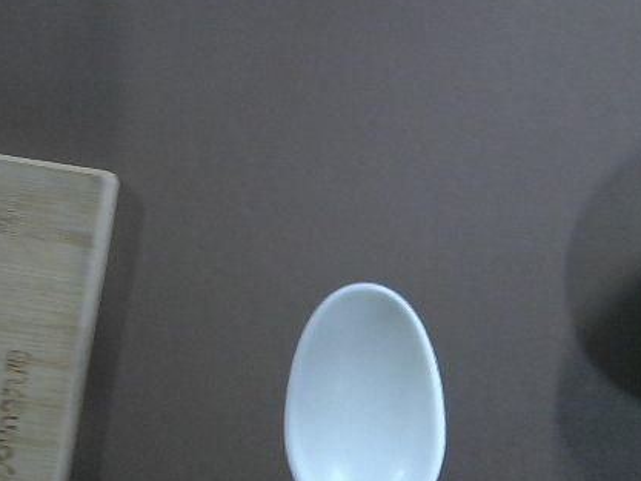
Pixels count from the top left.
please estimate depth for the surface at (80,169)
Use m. 0.318
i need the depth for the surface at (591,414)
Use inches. 14.0
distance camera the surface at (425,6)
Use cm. 33.8
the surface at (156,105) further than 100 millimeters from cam Yes
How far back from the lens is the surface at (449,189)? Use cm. 34.4
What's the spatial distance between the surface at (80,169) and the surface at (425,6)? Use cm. 17.6
